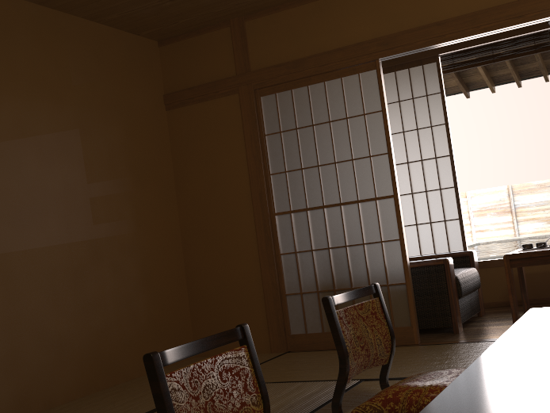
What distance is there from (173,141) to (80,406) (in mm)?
2199

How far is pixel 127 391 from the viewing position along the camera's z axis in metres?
4.41

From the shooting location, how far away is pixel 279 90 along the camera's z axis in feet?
16.9

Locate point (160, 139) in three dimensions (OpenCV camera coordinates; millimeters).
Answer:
(-884, -516, 5483)

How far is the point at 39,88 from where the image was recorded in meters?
4.48

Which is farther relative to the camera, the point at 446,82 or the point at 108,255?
the point at 446,82

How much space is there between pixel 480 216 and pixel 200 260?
307 inches

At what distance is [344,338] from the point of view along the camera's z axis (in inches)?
112

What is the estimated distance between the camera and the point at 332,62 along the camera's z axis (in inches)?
192

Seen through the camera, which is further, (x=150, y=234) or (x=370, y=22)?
(x=150, y=234)

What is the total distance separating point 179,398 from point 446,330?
140 inches

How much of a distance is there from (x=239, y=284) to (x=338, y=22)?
204cm

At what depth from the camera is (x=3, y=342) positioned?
4.01 m

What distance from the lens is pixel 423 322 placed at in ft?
16.3

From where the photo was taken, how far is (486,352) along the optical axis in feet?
7.20

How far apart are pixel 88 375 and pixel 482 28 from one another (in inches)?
131

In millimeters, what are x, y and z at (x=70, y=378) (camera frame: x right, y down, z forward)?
(-1243, 1049, 4393)

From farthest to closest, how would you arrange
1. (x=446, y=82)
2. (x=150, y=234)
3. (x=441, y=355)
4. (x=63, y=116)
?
(x=446, y=82)
(x=150, y=234)
(x=63, y=116)
(x=441, y=355)

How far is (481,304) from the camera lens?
5521 millimetres

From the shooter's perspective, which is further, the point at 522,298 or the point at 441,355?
the point at 522,298

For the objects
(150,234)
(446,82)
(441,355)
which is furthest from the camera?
(446,82)

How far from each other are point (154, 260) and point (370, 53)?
2158mm

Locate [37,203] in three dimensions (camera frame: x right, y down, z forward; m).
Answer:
(-1.44, -0.02, 4.35)
